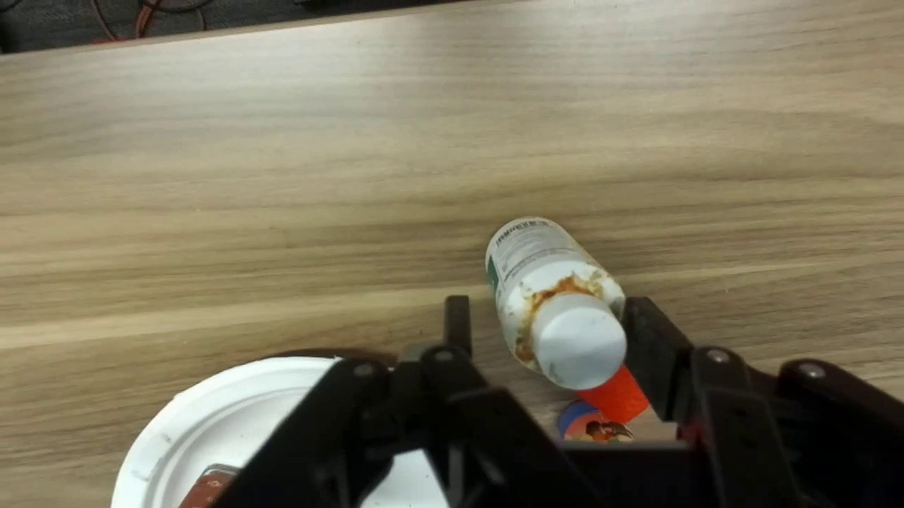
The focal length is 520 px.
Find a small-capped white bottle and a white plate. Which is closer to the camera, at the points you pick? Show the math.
Small-capped white bottle: at (560, 295), depth ≈ 16.1 cm
White plate: at (215, 424), depth ≈ 25.1 cm
Depths: 16.1 < 25.1
Closer: small-capped white bottle
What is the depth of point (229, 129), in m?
0.225
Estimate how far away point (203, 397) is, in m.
0.239
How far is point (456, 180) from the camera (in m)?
0.232
